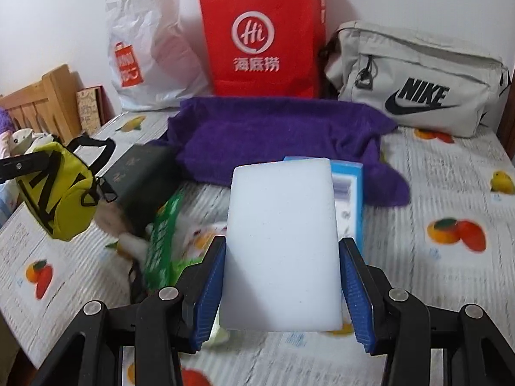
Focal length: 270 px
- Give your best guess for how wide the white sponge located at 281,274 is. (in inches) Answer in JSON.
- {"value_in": 1.8}
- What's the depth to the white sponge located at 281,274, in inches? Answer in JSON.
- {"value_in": 4.0}
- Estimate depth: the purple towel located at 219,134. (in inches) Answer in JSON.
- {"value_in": 17.7}
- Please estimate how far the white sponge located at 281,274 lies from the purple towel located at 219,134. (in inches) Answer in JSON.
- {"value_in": 15.1}
